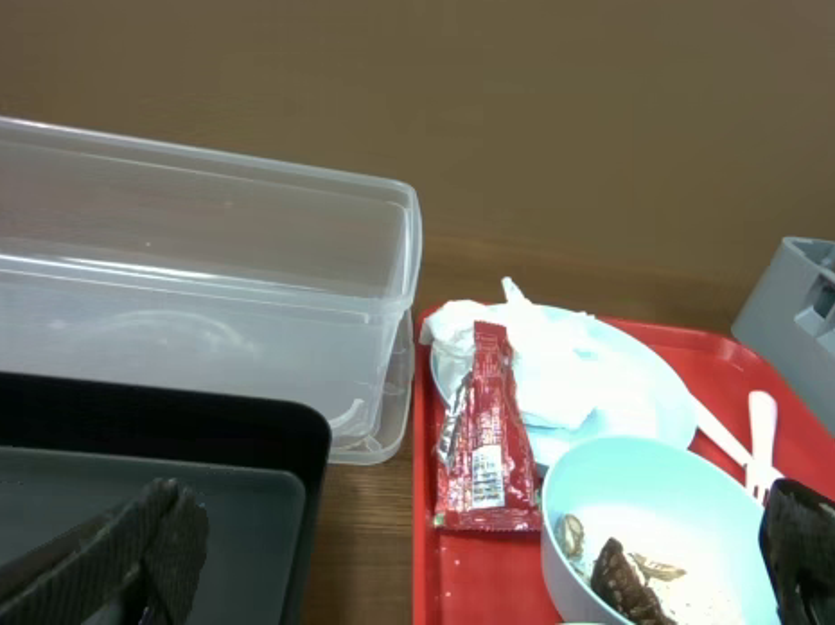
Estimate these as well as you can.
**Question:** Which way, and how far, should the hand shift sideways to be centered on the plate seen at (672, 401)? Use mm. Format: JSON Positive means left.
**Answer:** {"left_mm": -134}

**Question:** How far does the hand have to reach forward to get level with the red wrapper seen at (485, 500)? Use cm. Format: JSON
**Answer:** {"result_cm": 15.1}

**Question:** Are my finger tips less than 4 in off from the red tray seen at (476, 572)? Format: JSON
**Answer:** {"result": false}

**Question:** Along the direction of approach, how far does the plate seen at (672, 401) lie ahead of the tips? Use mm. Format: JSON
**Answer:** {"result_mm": 271}

